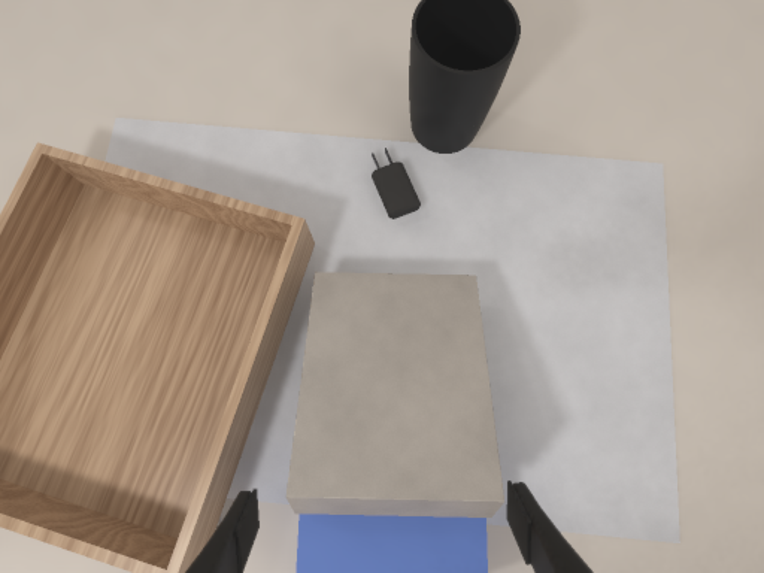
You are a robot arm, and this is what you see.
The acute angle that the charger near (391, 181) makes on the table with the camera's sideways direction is 68°.
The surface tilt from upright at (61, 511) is 0°.
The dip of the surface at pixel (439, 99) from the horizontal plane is 88°.
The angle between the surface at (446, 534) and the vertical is 90°.
